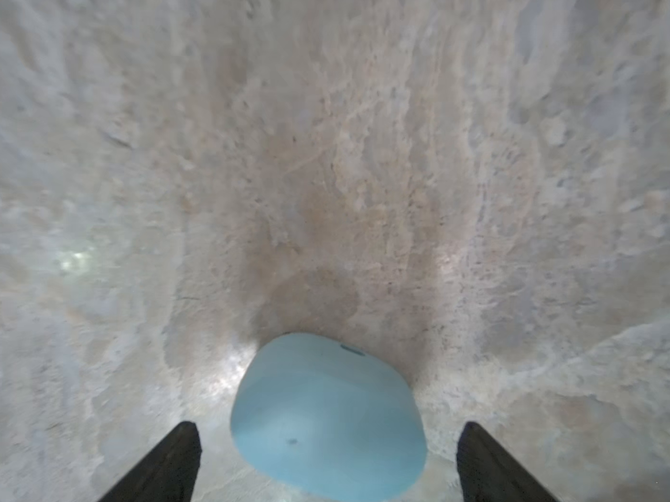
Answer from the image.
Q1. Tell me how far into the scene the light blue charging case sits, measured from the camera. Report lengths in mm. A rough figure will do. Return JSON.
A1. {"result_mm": 93}

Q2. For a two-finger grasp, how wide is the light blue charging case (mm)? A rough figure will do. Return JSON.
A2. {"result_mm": 59}

